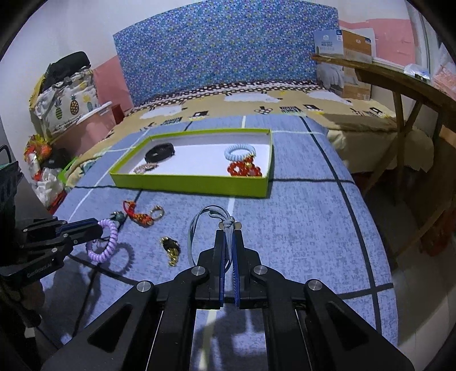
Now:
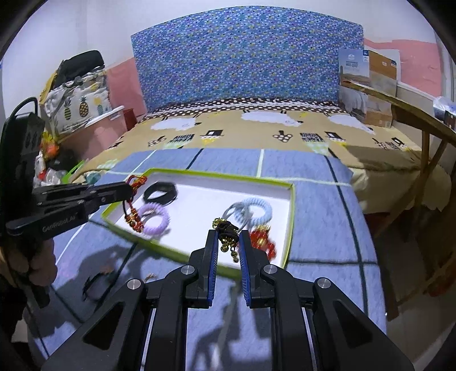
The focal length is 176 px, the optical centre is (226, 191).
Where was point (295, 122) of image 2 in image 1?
[275, 99]
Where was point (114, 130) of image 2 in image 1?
[105, 125]
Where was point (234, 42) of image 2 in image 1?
[213, 33]
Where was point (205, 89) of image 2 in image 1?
[188, 78]
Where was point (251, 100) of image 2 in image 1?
[233, 85]
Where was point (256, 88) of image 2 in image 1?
[236, 73]
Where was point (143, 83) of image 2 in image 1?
[128, 79]
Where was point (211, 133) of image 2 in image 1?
[197, 114]
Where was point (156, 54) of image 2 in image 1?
[138, 50]
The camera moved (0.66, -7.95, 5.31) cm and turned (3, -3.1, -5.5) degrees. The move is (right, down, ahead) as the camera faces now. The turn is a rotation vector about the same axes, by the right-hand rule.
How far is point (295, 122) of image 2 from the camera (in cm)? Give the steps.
Match in image 1: (275, 99)
Lens distortion: too large to triangulate
Estimated depth ≈ 82.7 cm
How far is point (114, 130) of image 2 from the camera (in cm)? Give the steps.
Match in image 1: (105, 125)
Lens distortion: too large to triangulate
Estimated depth ≈ 99.2 cm
